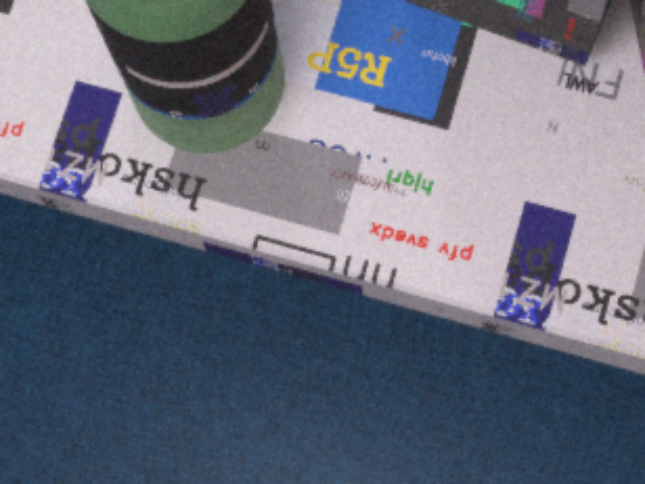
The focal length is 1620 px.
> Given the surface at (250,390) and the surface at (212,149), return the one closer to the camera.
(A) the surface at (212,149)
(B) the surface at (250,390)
A
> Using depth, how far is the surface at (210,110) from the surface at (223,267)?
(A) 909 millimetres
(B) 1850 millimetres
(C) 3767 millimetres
A
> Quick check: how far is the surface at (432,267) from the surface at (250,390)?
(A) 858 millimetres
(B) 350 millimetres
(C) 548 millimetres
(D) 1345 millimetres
A
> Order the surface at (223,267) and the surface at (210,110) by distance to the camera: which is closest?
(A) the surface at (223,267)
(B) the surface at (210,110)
B
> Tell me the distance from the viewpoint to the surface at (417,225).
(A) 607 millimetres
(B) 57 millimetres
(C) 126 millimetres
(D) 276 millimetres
A
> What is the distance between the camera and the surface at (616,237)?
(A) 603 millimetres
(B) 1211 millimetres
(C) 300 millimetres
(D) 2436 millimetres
A
